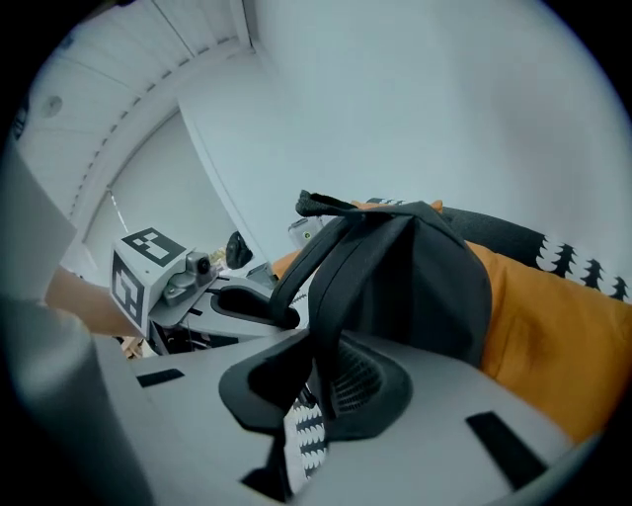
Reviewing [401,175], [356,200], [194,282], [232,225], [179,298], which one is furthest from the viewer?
[232,225]

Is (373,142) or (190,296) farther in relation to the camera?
(373,142)

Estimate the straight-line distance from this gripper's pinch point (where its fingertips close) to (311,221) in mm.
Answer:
1518

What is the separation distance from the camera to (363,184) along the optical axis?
80.3cm

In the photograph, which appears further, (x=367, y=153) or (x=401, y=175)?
(x=367, y=153)

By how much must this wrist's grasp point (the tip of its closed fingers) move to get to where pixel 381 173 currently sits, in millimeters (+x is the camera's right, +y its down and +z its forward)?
(319, -445, 525)

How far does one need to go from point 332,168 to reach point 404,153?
70.3 cm

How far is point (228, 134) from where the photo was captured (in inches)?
48.12

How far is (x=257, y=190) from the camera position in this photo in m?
1.52

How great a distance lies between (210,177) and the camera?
136.7cm

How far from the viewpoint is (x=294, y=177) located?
1526 millimetres

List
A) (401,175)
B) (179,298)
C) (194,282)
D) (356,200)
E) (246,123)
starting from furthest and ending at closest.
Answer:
(246,123) → (356,200) → (401,175) → (194,282) → (179,298)

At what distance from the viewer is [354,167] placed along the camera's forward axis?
0.81m

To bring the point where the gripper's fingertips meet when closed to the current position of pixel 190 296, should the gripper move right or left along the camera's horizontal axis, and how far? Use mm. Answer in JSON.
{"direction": "left", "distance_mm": 131}

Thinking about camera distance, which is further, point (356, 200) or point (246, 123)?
point (246, 123)

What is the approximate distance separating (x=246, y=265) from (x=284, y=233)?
0.66 metres

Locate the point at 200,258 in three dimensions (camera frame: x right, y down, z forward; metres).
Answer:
(-0.139, 0.003, 0.156)

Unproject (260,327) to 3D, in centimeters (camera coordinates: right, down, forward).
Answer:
(-5.6, 7.2, 13.6)

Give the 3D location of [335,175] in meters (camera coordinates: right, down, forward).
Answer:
(0.148, -0.629, 1.090)

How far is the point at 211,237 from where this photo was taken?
1845mm

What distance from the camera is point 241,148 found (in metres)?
1.31

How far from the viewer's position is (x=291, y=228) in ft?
5.17

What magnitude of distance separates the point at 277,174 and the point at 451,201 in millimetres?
1571

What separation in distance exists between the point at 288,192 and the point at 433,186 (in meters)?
1.44

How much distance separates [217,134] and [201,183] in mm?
646

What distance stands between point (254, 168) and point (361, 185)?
48.42 inches
